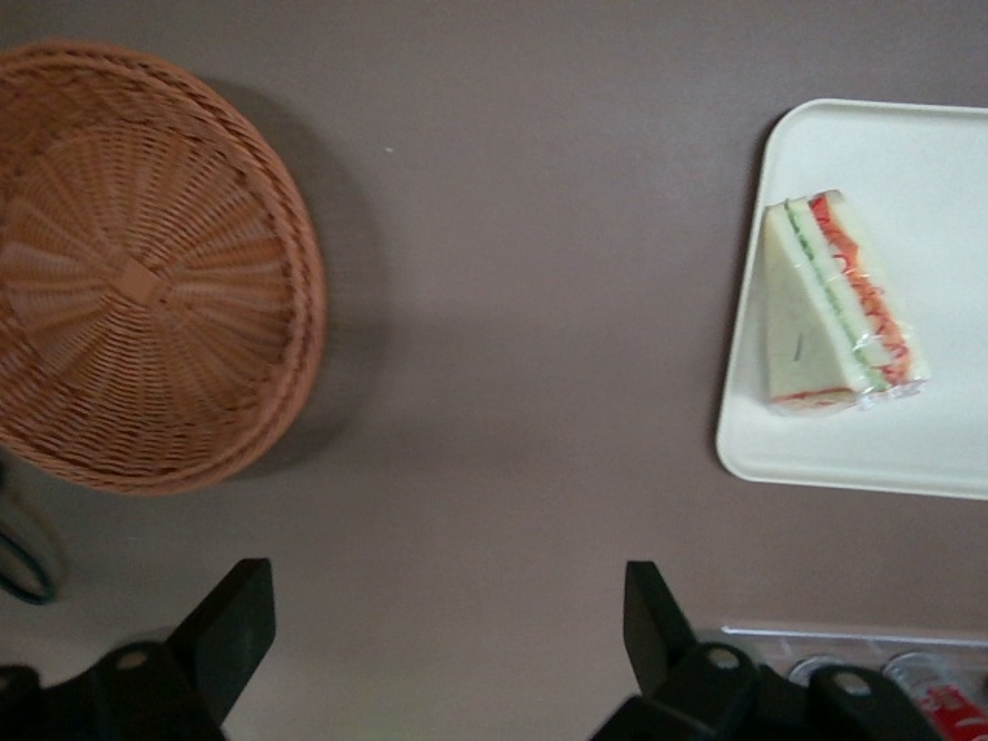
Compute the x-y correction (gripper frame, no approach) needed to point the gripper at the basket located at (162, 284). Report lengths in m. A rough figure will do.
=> Left by 0.22 m; up by 0.07 m
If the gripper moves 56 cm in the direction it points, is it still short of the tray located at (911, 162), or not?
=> No
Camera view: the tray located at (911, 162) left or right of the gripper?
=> Right
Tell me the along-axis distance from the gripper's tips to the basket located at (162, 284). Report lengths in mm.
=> 277 mm
